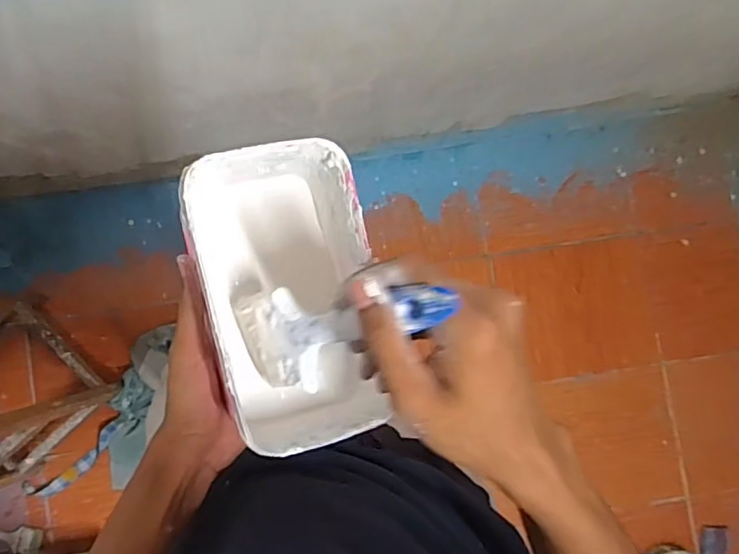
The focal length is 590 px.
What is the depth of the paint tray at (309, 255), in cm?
39.9
